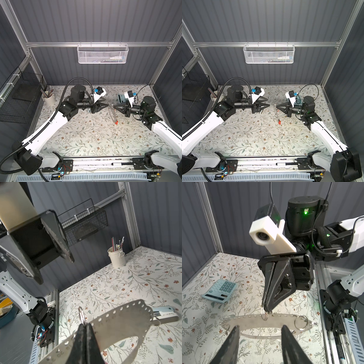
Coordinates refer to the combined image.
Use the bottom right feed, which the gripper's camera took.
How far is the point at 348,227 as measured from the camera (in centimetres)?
26.8

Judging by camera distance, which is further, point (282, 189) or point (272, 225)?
point (282, 189)

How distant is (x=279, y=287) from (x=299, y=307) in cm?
35.3

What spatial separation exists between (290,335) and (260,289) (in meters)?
0.485

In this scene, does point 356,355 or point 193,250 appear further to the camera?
point 193,250

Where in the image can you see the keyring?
[300, 323]

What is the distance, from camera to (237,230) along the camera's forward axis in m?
0.673

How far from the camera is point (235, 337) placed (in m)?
0.076

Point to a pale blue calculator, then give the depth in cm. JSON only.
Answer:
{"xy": [221, 290], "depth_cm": 49.3}

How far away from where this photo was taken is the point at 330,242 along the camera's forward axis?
25.4cm

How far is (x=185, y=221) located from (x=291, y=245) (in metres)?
0.622

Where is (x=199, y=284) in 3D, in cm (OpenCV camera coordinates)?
(-41.7, 6.4, 53.0)

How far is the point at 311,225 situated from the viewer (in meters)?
0.226

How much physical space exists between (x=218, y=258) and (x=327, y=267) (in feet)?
2.487

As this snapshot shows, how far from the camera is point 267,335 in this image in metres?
0.407

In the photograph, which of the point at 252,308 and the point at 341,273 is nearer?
the point at 252,308

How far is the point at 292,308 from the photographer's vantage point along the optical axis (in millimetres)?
500

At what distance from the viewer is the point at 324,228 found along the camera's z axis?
0.258 metres

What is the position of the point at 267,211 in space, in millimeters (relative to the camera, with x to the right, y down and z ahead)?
(-8, -77, 138)
